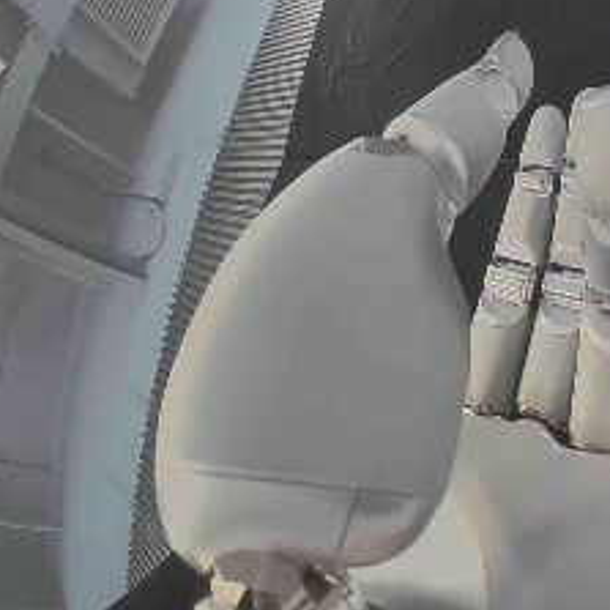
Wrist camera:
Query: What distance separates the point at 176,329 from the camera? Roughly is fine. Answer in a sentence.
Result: The distance between the lens and the point at 176,329 is 1.54 m.
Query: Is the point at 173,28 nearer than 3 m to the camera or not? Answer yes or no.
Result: Yes.
